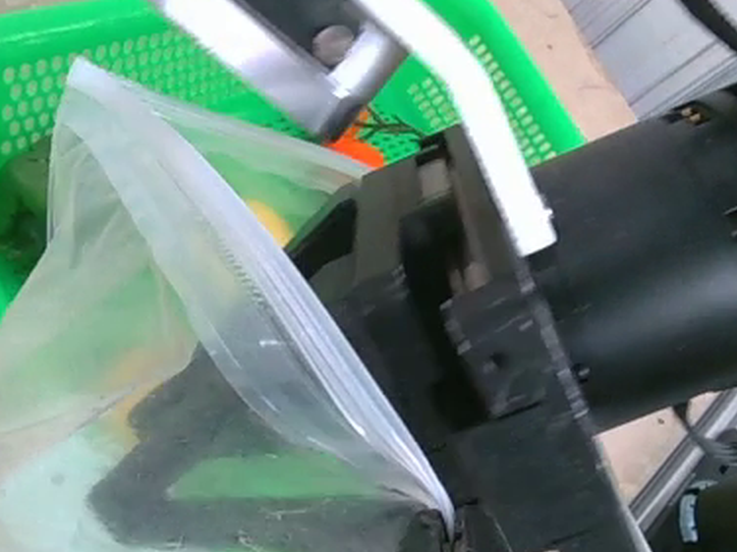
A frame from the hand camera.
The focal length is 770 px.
Depth comparison of the point at (329, 354) and the point at (698, 358): the farther is the point at (698, 358).
distance from the point at (329, 354) to the point at (480, 197) is roughly 4.4 cm
The distance from the point at (677, 356) to the point at (392, 336) is 5.5 cm.
The distance separating the point at (714, 321) and the point at (698, 358) is roughly 0.9 cm.
The point at (392, 336) sits 12.2 cm from the camera.
